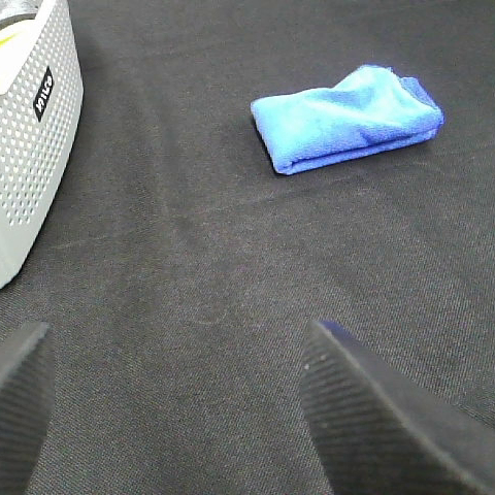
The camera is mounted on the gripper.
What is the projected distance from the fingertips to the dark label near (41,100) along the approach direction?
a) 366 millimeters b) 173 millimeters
a
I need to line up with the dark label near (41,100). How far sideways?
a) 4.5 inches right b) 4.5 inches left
b
